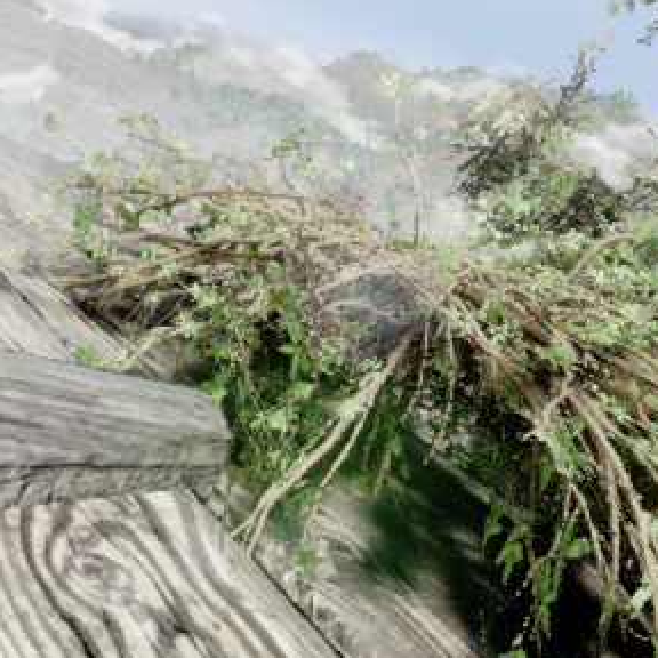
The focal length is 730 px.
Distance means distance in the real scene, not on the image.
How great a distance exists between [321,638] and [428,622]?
285mm

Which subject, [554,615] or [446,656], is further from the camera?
[554,615]

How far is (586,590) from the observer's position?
1.95 m

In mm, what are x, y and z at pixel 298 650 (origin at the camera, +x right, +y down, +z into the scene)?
(-37, 461, 1237)

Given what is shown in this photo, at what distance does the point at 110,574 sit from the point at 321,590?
1.25 feet

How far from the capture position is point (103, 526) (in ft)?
4.24

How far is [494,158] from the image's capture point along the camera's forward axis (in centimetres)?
816

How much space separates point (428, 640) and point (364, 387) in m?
0.47

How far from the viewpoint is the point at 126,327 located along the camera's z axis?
2.30 metres

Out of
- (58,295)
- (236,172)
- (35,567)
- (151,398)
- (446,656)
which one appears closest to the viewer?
(35,567)

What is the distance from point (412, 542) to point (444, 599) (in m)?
0.21

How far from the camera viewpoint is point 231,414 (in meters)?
2.02

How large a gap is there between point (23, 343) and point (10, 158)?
3.22m

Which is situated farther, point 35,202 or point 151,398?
point 35,202

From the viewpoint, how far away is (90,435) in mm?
1401

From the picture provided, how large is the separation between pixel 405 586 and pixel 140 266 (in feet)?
3.84

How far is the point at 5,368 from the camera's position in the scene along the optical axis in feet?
4.94

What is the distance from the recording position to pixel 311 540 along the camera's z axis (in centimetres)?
156

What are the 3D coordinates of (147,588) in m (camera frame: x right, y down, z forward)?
(-0.26, 0.36, 1.20)

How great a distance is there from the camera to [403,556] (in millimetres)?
1708

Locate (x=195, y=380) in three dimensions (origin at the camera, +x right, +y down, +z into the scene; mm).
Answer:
(-360, 116, 2146)

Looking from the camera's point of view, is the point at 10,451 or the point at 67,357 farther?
the point at 67,357

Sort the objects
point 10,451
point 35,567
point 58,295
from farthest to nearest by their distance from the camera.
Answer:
point 58,295
point 10,451
point 35,567
